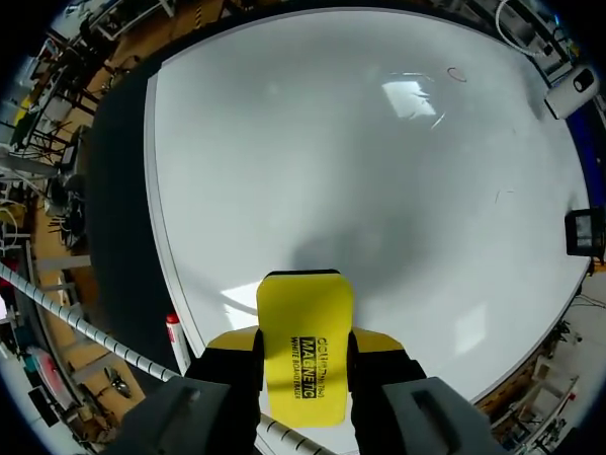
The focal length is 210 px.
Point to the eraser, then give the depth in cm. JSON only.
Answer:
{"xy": [305, 340], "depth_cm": 8.9}

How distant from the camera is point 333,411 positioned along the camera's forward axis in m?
0.082

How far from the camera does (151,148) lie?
0.175 metres

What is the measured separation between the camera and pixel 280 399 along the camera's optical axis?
0.085 metres

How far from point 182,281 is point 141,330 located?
0.101 meters

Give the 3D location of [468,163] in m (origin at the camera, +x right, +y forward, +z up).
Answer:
(0.165, 0.159, 0.067)

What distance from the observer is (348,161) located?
0.540 ft

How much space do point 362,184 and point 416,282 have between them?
9.3cm

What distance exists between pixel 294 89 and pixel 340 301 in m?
0.183

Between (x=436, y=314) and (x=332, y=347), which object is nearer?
(x=332, y=347)

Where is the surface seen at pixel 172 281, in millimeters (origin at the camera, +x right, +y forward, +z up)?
(-122, 167, -48)

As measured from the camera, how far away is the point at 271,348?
89 mm

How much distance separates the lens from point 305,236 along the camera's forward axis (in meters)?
0.164

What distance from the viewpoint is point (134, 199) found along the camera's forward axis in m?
0.175

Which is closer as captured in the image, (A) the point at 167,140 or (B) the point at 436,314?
(B) the point at 436,314

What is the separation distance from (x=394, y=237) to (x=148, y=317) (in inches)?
10.03

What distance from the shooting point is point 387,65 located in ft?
0.552

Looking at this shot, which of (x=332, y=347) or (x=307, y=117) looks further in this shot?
(x=307, y=117)
